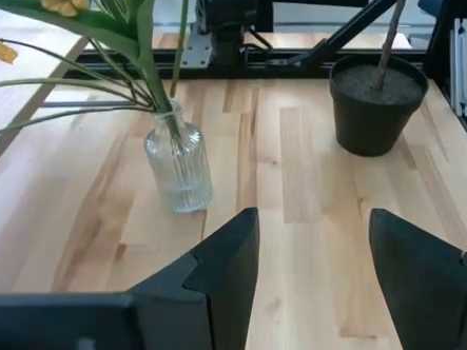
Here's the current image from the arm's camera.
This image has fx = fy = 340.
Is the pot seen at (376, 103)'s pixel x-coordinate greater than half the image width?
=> yes
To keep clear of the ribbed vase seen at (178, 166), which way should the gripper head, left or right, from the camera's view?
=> right
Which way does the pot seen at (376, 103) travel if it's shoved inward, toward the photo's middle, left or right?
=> left
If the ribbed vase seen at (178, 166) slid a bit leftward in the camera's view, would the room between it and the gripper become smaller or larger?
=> larger
